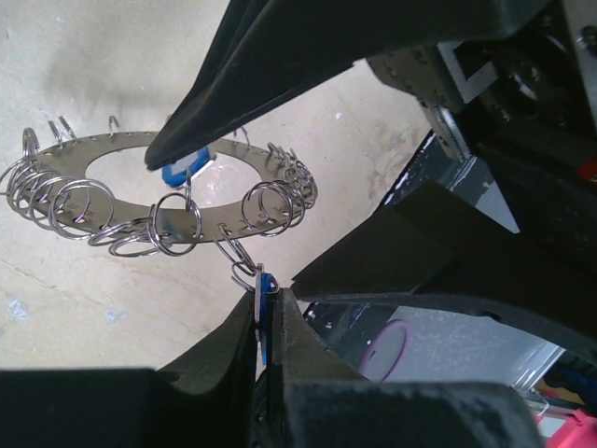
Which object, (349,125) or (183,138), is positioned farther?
(349,125)

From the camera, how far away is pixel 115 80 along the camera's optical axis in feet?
0.844

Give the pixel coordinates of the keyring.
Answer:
(123, 190)

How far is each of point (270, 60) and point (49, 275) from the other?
0.291 metres

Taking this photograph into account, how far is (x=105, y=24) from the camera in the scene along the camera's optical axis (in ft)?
0.792

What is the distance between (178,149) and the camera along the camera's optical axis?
0.119 m

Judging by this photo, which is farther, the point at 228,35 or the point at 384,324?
the point at 384,324

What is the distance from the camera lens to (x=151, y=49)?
0.845 ft

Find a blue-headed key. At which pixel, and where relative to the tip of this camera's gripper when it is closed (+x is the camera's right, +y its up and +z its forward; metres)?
(264, 291), offset (0.000, 0.004, -0.019)

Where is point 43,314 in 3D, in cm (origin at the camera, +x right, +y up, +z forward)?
(-20.1, -7.1, 30.9)

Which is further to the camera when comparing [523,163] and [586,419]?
[586,419]

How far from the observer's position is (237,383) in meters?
0.071

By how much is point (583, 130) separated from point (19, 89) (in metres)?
0.283

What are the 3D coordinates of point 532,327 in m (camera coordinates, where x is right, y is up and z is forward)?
(0.068, -0.030, 0.117)

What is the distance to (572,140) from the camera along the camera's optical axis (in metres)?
0.094

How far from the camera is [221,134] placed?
110 mm

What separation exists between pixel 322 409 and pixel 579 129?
0.096 meters

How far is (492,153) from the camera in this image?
0.108 metres

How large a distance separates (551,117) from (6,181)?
11.78 inches
